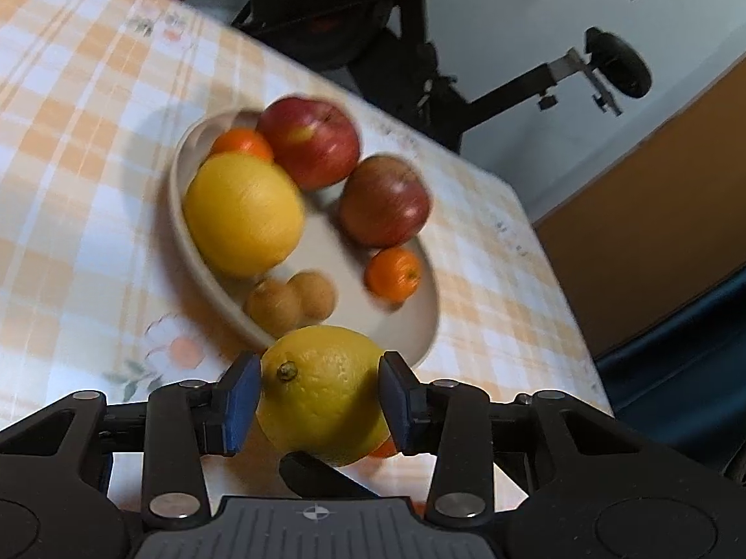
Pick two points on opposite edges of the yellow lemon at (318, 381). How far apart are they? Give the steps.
Physical span: about 4.9 cm
Endpoints: (312, 325), (329, 464)
Apparent span = sqrt((329 - 312)^2 + (464 - 325)^2) = 140 px
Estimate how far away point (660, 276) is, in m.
0.762
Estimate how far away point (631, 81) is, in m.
0.897
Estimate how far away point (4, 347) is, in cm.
16.1
